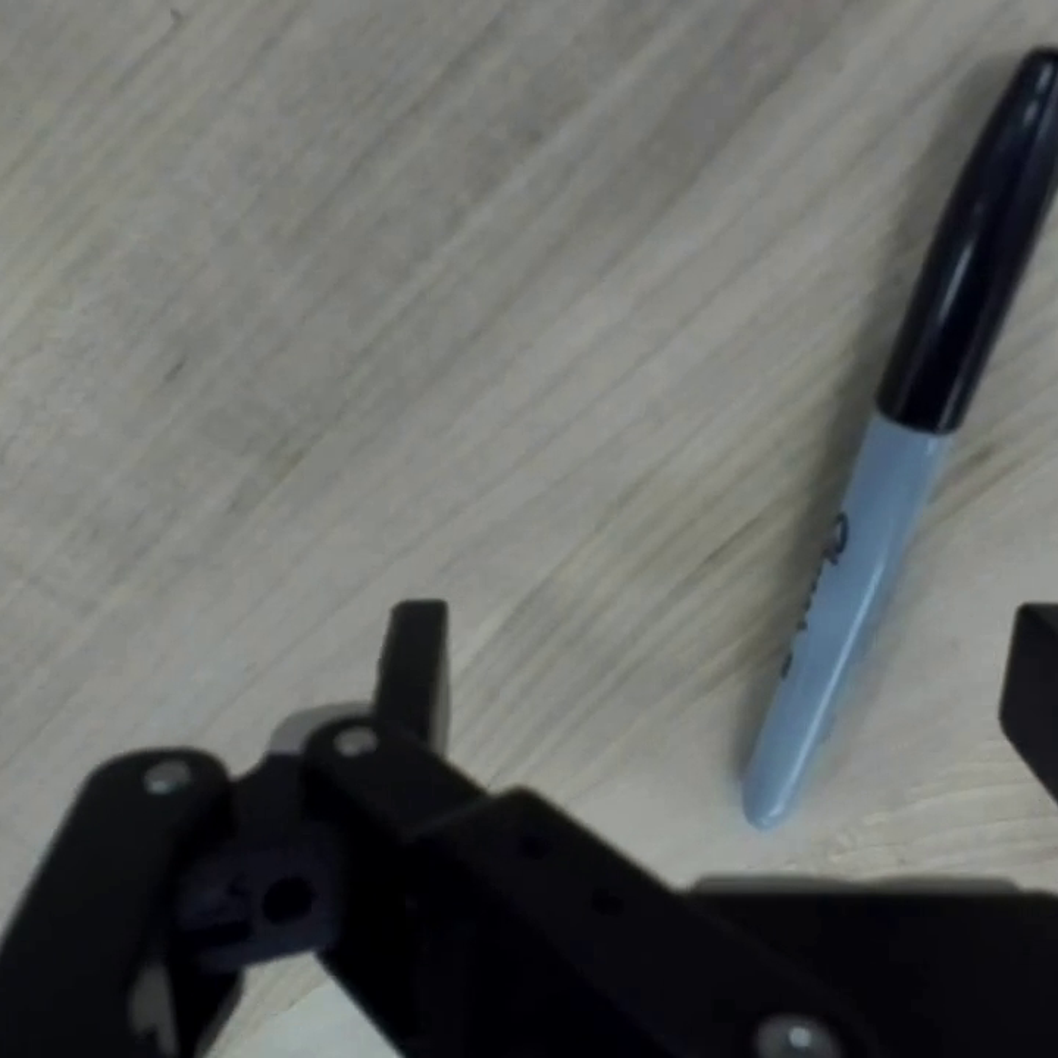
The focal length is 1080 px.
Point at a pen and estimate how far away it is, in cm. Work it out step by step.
Pixel: (1002, 193)
Edges: (870, 422), (944, 452)
Span in the image = sqrt((944 - 870)^2 + (452 - 422)^2) = 80 px
True span: about 1.1 cm
Distance = focal length * true span / span in the image = 1080 * 1.1 / 80 = 14.8 cm
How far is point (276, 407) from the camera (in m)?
0.170
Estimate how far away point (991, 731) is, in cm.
19.6
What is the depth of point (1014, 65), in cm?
13.9
